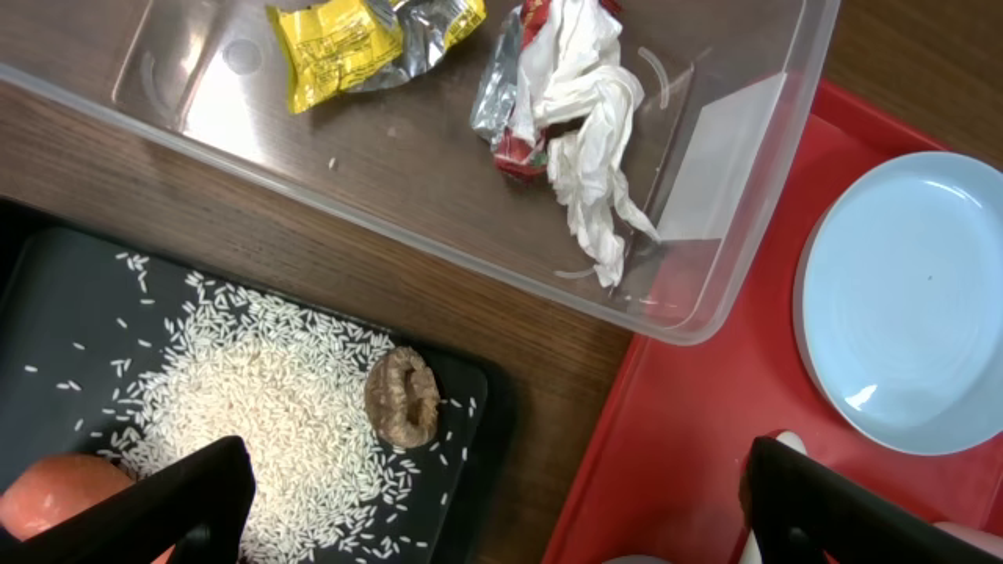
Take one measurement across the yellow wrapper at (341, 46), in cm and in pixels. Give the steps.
True size ≈ 5.7 cm
Opposite edges: (287, 58), (400, 33)
Apparent size = sqrt((400 - 287)^2 + (58 - 33)^2) = 116 px
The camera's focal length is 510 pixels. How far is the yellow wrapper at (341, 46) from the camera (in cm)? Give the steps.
Depth = focal length * true size / apparent size = 510 * 5.7 / 116 = 25.1 cm
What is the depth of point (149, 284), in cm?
25.9
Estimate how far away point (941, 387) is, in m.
0.332
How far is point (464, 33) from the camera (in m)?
0.259
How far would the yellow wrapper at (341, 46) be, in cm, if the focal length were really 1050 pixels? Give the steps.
Depth = focal length * true size / apparent size = 1050 * 5.7 / 116 = 51.6 cm
